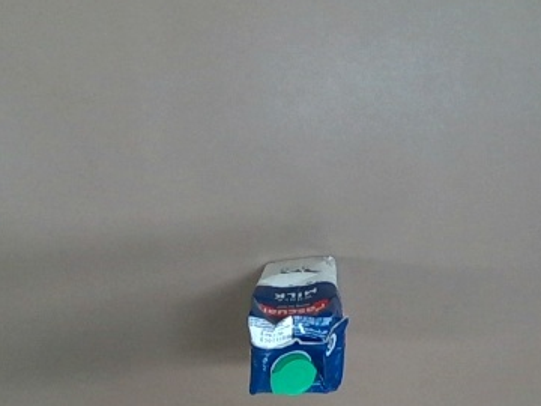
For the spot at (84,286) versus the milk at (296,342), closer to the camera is the milk at (296,342).
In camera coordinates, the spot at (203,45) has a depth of 59.1 cm.
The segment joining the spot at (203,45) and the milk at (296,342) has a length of 32.0 cm.
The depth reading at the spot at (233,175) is 60.4 cm.
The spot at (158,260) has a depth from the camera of 61.6 cm.
